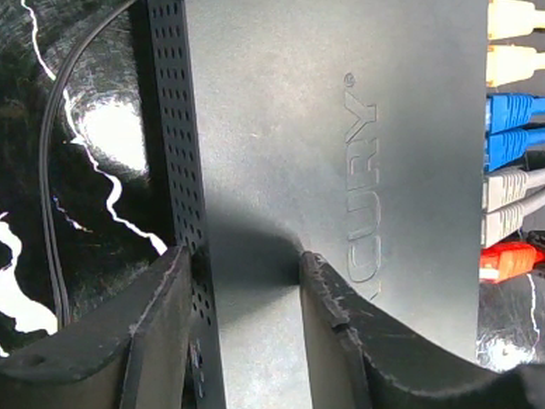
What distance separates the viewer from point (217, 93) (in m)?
0.129

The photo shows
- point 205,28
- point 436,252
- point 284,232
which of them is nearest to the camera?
point 205,28

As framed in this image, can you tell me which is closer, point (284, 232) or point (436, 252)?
point (284, 232)

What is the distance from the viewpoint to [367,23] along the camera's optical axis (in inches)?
5.74

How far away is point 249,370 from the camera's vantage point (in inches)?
5.95

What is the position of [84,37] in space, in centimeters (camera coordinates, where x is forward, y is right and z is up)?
(13.4, -4.7, 4.2)

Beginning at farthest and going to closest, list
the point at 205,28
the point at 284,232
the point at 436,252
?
1. the point at 436,252
2. the point at 284,232
3. the point at 205,28

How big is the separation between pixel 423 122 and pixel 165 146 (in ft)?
0.250

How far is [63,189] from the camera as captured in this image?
0.460ft

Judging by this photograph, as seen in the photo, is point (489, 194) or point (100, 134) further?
point (489, 194)

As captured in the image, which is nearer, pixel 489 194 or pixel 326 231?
pixel 326 231

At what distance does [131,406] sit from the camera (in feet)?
0.254

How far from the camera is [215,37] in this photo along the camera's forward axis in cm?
12.5

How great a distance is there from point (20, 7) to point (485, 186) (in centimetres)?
15.8

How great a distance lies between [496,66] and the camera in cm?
18.5

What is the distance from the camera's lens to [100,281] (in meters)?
0.151

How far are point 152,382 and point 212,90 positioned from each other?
6.7 centimetres

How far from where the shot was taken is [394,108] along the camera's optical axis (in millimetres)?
157

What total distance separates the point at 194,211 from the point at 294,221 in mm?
27

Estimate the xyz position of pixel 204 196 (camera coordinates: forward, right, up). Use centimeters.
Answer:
(13.3, -1.7, 0.2)

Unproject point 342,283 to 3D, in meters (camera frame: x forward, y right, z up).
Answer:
(0.116, 0.015, -0.016)

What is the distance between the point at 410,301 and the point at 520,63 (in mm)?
91

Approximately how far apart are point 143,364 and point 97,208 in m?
0.071
